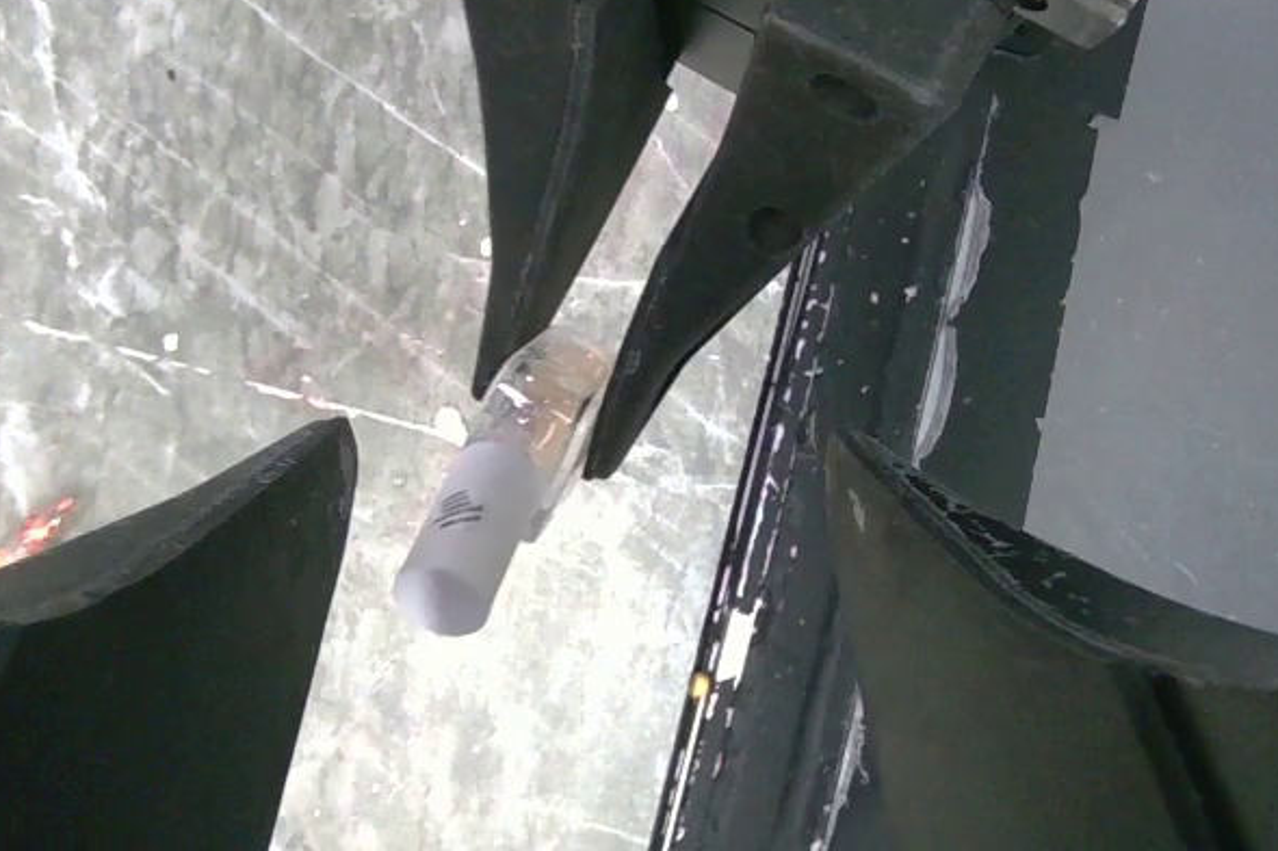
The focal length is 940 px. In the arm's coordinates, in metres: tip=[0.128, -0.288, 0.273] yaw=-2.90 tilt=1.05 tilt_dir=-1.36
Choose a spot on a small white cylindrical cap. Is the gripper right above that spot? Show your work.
Small white cylindrical cap: pixel (475, 525)
Where the gripper would land: (588, 454)
Offset right in the image ≈ -0.019 m
Offset up in the image ≈ -0.013 m
Image right, in the arm's axes = (cos(yaw), sin(yaw)) = (cos(-2.90), sin(-2.90)) = (-0.971, -0.239)
Image up, in the arm's axes = (-sin(yaw), cos(yaw)) = (0.239, -0.971)
Move = offset right * image right + offset up * image up = -0.019 * (-0.971, -0.239) + (-0.013) * (0.239, -0.971) = (0.015, 0.017) m
Goal = tip + move = (0.128, -0.288) + (0.015, 0.017) = (0.143, -0.271) m
Distance to move = sqrt(0.015^2 + 0.017^2) = 0.023 m
Lined up (within 0.02 m)? 0.023 >= 0.02, so no
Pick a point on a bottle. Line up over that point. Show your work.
Bottle: pixel (514, 466)
Where the gripper would land: (588, 454)
Offset right in the image ≈ -0.013 m
Offset up in the image ≈ -0.003 m
Image right, in the arm's axes = (cos(yaw), sin(yaw)) = (cos(-2.90), sin(-2.90)) = (-0.971, -0.239)
Image up, in the arm's axes = (-sin(yaw), cos(yaw)) = (0.239, -0.971)
Move = offset right * image right + offset up * image up = -0.013 * (-0.971, -0.239) + (-0.003) * (0.239, -0.971) = (0.012, 0.006) m
Goal = tip + move = (0.128, -0.288) + (0.012, 0.006) = (0.140, -0.282) m
Distance to move = sqrt(0.012^2 + 0.006^2) = 0.013 m
Lined up already (within 0.02 m)? 0.013 < 0.02, so yes
